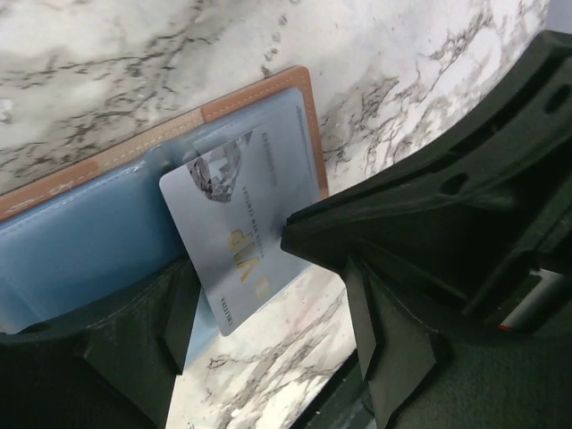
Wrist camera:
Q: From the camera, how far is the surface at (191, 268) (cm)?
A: 13.9
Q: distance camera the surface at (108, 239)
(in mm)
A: 122
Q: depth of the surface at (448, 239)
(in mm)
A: 128
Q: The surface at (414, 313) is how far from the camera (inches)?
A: 3.3
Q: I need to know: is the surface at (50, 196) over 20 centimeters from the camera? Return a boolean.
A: False
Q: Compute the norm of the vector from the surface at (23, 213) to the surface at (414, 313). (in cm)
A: 11.7
